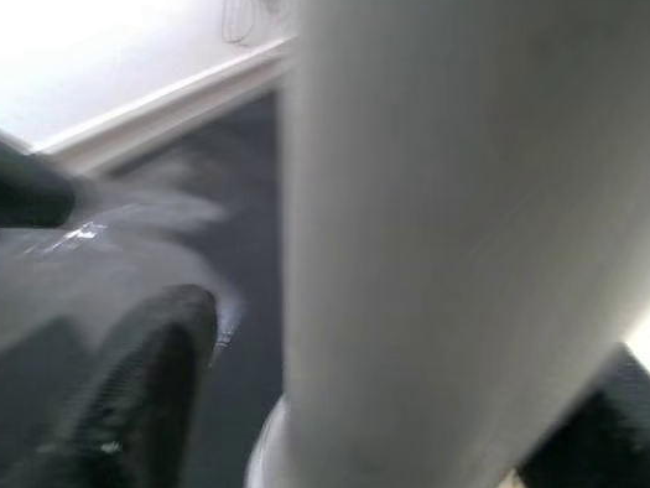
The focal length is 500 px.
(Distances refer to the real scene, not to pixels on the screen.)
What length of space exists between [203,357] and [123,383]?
0.025 meters

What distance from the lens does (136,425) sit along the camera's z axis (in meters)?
0.065

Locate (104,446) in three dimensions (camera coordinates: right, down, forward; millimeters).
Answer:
(-27, 25, 61)

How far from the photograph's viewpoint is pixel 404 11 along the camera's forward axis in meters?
0.028

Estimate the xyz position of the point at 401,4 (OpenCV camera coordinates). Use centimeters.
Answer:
(0.4, -1.3, 2.8)

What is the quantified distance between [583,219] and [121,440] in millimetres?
58

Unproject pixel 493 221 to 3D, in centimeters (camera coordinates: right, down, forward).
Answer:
(1.0, -0.1, 3.2)

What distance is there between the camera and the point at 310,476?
0.067 meters

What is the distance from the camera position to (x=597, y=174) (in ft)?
0.098

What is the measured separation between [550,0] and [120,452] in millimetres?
65

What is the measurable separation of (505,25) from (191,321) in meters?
0.059

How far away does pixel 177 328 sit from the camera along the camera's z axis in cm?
6.9

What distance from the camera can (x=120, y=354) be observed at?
2.70 inches

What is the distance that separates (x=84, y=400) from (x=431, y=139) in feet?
0.187

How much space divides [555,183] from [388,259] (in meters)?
0.012

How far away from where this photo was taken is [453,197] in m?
0.032

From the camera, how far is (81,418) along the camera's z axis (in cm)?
6.2

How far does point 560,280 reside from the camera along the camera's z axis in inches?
1.35
